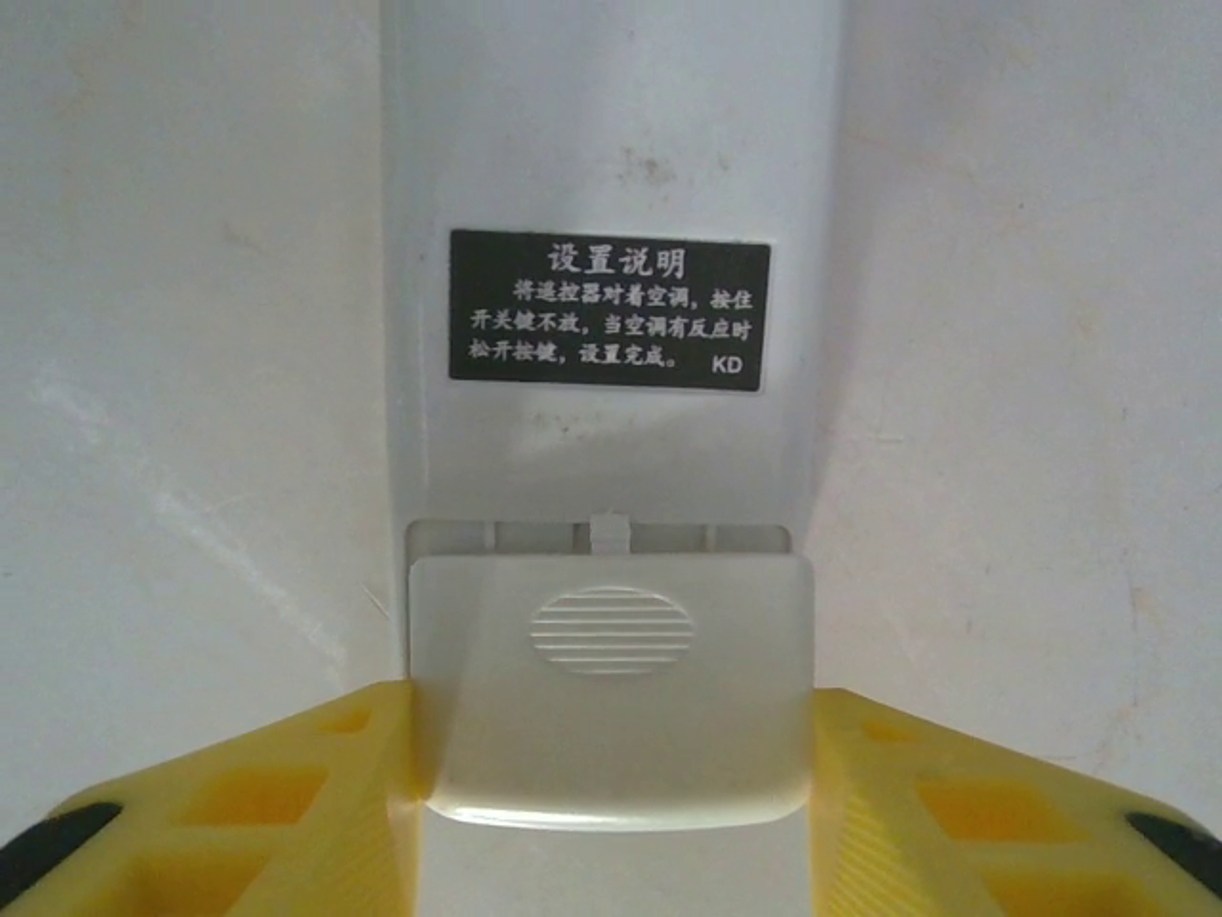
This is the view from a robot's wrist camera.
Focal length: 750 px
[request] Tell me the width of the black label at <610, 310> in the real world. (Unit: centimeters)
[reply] roughly 1.7 centimeters
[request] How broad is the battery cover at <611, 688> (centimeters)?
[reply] 3.2 centimeters
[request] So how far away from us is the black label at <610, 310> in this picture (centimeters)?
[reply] 8.7 centimeters or so.
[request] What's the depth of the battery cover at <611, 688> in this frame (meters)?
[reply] Somewhere near 0.087 meters.
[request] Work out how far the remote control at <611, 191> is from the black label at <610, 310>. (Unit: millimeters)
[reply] I get 13 millimeters.
